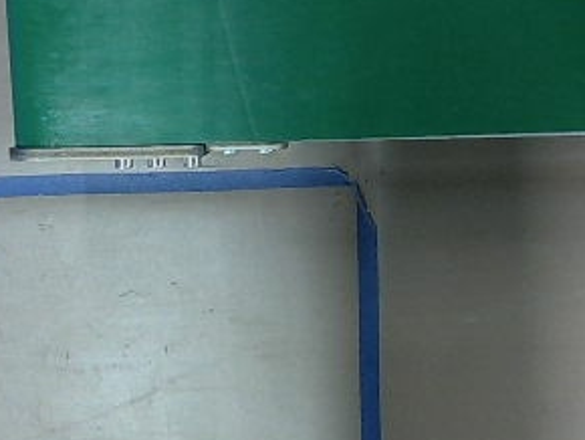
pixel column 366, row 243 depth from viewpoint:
461 millimeters
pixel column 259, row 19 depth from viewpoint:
379 millimeters
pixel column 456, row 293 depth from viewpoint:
464 millimeters
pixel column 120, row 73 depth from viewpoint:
382 millimeters
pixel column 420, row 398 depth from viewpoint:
471 millimeters
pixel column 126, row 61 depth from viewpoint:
381 millimeters
